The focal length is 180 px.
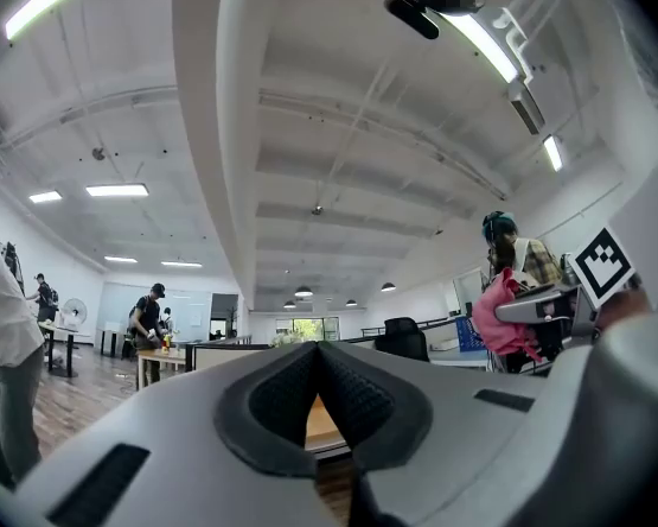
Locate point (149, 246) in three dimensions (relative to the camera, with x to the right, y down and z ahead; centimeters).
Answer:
(-550.8, -46.8, 401.9)

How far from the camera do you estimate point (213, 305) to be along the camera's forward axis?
4.713 metres

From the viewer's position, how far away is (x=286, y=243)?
507.3 centimetres

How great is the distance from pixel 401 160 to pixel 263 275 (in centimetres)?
550.0

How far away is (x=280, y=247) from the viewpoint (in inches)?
197.24

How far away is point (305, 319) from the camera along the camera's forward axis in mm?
6378

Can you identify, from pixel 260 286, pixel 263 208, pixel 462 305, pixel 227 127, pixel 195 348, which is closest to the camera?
pixel 227 127

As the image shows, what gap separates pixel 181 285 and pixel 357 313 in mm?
6096

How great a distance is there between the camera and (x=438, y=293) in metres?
5.484

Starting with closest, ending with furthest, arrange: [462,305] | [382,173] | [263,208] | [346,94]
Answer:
1. [346,94]
2. [382,173]
3. [263,208]
4. [462,305]

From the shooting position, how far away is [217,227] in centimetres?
161.3

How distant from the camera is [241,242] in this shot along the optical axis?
2346mm

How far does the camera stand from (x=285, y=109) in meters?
1.574

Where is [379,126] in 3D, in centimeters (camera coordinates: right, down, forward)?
(65.8, -168.2, 184.5)

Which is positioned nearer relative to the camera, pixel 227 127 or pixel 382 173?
pixel 227 127

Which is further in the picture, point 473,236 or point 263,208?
point 473,236

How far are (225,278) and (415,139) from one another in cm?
583.4

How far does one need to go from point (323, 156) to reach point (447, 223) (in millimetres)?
4609

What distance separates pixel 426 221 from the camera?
487.0cm

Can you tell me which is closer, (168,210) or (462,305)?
(168,210)

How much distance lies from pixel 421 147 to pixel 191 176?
3.870 metres

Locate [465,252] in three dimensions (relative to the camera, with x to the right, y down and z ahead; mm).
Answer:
(4163, -301, 4799)

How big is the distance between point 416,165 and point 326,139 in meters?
1.722
